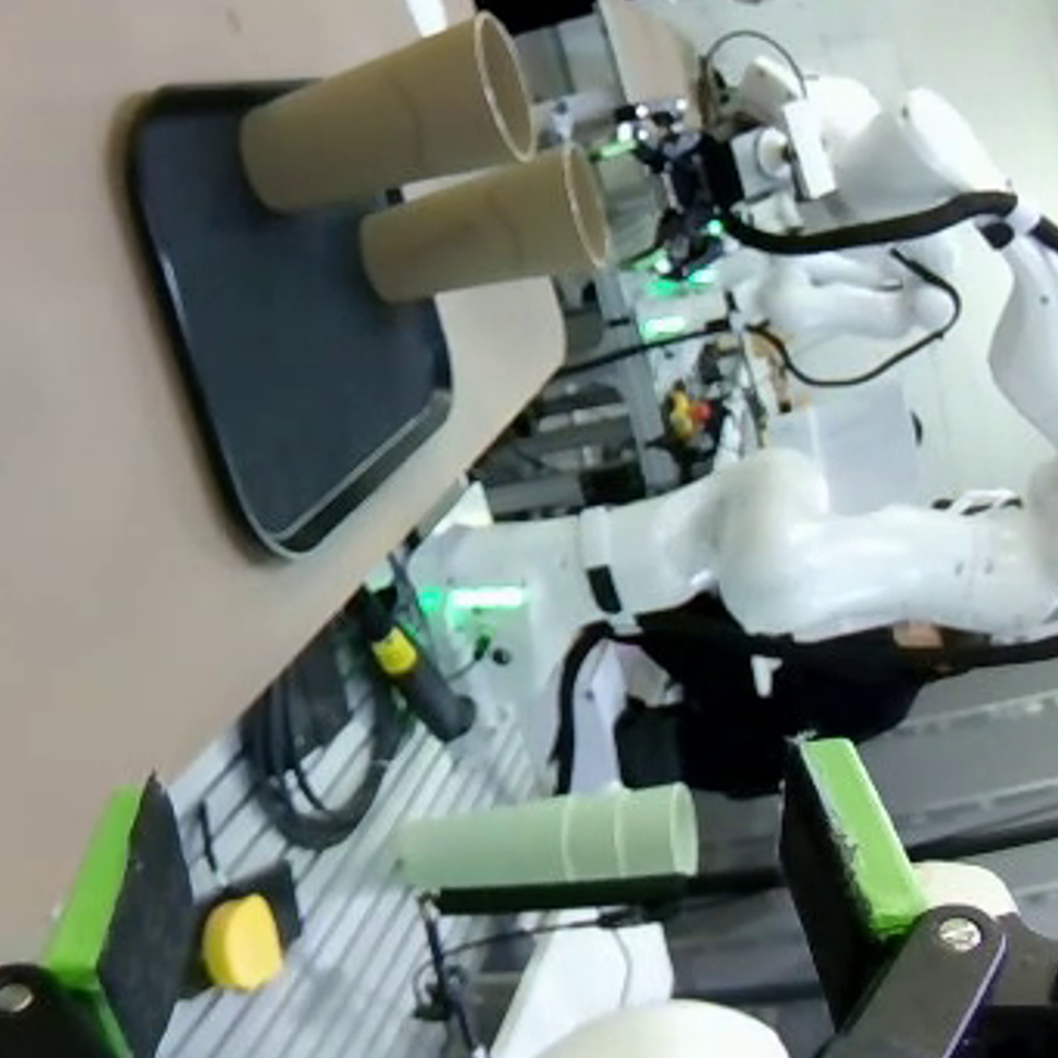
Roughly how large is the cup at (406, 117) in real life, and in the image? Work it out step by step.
Physical size: about 17.1 cm
Edges: (247, 167), (522, 81)
Apparent size = sqrt((522 - 247)^2 + (167 - 81)^2) = 288 px
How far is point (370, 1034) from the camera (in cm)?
83.1
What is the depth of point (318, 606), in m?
0.632
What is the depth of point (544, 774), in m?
1.316
